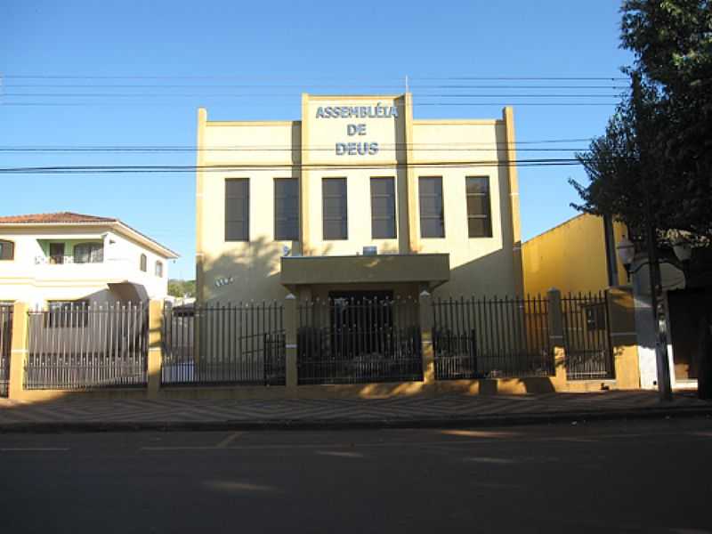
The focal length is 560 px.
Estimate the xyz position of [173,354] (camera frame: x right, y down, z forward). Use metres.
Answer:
(-4.38, 2.11, 13.54)

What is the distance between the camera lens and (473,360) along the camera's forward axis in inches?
538

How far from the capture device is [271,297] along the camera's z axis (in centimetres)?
1884

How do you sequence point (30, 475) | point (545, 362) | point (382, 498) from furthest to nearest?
point (545, 362) > point (30, 475) > point (382, 498)

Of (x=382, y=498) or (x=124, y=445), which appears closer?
(x=382, y=498)

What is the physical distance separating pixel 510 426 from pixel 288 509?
6.27 m

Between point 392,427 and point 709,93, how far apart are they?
7.53 m

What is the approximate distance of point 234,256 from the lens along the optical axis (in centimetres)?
1894

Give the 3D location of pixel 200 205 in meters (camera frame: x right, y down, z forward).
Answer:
(-5.25, -2.09, 19.02)

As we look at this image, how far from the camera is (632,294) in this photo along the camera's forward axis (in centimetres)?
1380

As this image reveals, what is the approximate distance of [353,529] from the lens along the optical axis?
438 cm

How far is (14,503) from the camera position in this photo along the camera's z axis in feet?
17.0

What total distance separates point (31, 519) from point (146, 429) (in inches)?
225

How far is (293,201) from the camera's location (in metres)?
19.4

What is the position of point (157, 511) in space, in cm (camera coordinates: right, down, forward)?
(-174, 213, 491)

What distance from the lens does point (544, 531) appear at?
4.29 m

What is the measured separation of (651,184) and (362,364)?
730cm

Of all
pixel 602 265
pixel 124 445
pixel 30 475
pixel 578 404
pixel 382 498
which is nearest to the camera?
pixel 382 498

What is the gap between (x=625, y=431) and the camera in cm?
925

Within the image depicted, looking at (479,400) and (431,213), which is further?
(431,213)

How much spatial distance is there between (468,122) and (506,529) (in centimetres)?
1698

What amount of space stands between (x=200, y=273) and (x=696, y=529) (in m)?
16.5

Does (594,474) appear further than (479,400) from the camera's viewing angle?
No
